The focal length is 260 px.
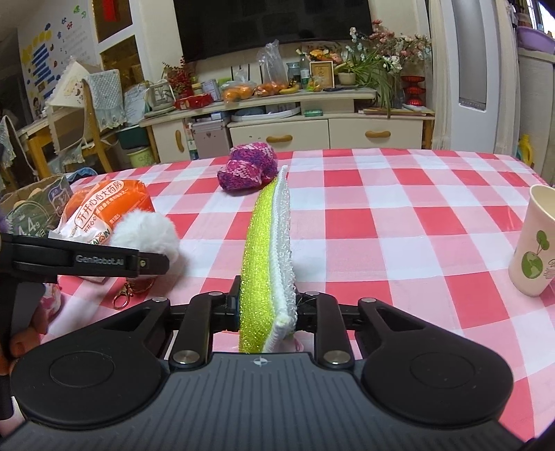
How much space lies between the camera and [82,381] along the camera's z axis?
3.8 cm

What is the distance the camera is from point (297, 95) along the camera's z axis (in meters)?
1.180

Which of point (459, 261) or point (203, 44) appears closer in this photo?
point (459, 261)

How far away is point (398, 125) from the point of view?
113.2 centimetres

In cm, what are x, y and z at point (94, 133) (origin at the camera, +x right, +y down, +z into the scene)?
(-110.7, -55.0, 134.9)

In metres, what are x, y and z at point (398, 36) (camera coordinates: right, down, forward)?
(0.784, -1.056, 1.070)

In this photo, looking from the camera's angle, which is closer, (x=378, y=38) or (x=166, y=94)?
(x=378, y=38)

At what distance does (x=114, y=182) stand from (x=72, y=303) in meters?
0.151

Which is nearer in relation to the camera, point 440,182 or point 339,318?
point 339,318

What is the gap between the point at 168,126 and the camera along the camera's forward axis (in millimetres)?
1411

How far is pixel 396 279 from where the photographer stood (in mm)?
181

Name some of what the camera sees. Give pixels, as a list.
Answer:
- paper cup [534,243]
- yellow-green sponge [263,250]

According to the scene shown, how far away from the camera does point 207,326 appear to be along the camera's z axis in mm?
71

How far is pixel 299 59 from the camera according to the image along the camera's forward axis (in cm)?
127.7

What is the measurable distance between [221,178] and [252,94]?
3.587 feet

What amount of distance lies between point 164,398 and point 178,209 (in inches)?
12.28

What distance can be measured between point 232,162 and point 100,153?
1561 millimetres

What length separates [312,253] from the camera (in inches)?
8.89
